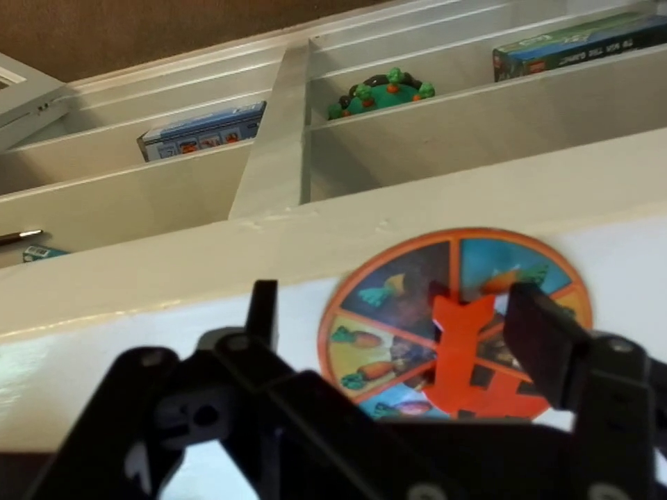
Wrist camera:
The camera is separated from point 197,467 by 0.216 meters.
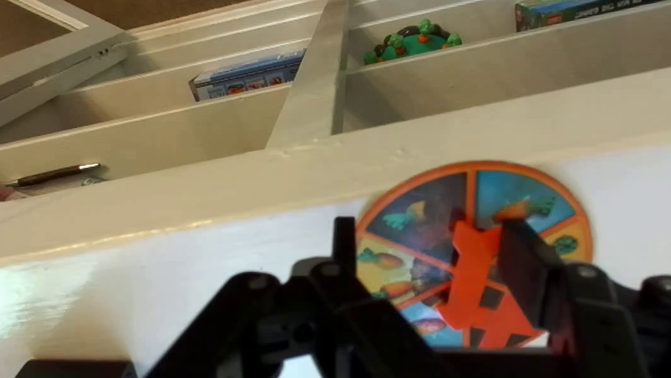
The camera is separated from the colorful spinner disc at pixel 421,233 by 0.174 meters.
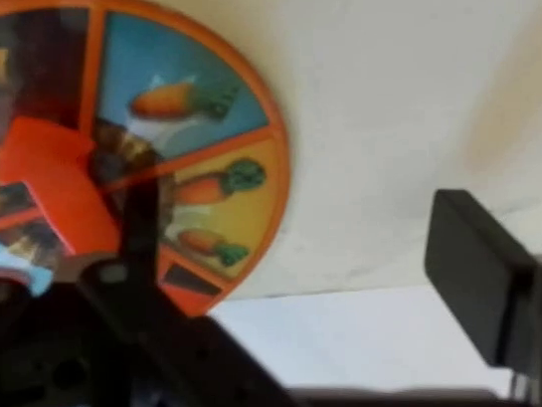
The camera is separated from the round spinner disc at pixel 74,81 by 0.145 meters.
